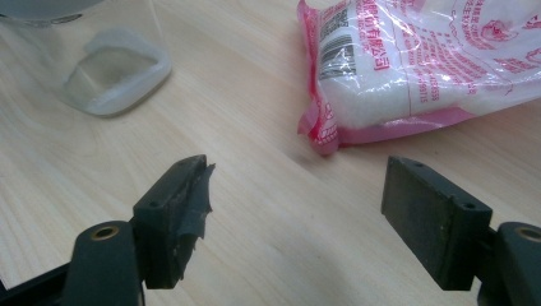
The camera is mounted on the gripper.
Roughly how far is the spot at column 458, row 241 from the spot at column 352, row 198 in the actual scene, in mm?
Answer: 89 mm.
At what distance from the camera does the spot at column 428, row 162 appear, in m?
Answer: 0.171 m.
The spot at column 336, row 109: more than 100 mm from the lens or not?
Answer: Yes.
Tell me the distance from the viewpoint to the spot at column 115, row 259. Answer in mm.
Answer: 53 mm.
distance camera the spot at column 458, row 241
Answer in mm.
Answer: 68 mm.
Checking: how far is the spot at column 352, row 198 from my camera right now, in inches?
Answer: 6.2 in.
